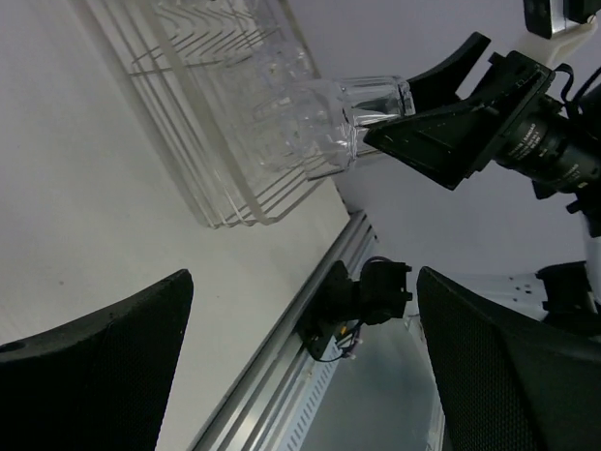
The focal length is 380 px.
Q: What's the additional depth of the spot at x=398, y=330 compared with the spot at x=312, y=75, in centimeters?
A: 29.3
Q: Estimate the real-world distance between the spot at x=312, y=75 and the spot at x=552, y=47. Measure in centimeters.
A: 37.9
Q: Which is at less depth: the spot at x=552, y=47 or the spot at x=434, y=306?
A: spot at x=434, y=306
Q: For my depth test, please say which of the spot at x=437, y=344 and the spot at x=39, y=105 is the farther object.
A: spot at x=39, y=105
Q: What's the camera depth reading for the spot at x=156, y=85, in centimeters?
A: 47.3
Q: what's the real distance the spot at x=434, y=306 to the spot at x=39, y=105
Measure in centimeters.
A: 39.0
